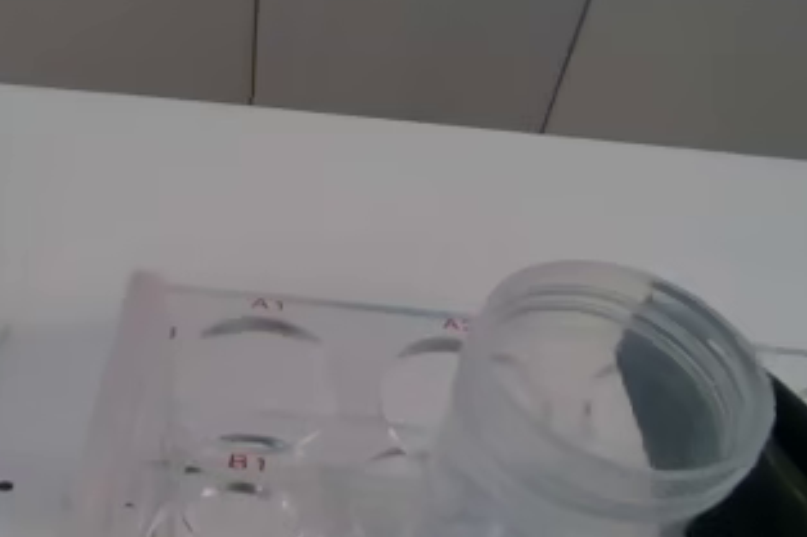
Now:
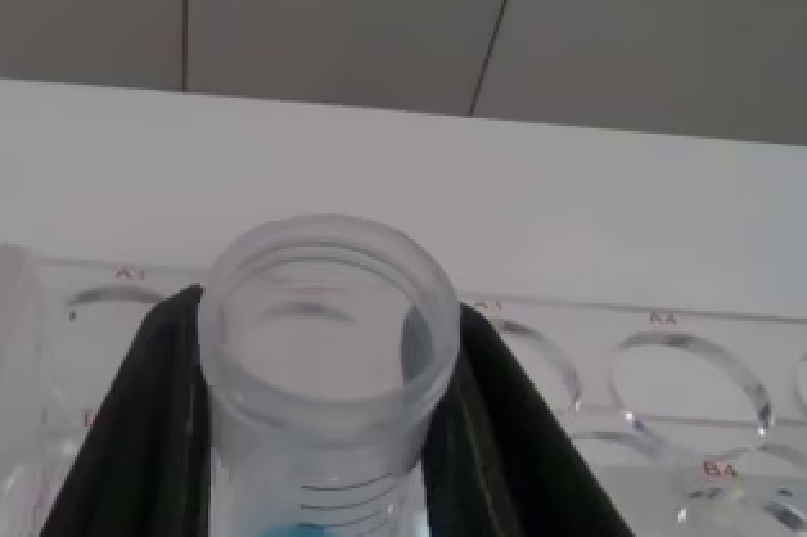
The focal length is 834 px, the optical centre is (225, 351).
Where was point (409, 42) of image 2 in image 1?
[482, 58]
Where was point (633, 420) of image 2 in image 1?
hidden
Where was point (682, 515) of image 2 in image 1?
out of view
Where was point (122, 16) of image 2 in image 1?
[192, 30]
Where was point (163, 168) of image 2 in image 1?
[261, 187]
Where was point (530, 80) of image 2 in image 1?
[607, 98]
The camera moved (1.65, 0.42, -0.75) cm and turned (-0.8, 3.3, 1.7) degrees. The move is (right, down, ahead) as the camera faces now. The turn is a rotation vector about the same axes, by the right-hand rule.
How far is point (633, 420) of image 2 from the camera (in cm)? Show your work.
Same point in image 1: hidden, so can't triangulate
Estimated depth ≈ 23.1 cm
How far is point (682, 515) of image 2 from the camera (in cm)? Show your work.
Same point in image 1: out of view, so can't triangulate
Estimated depth ≈ 21.0 cm
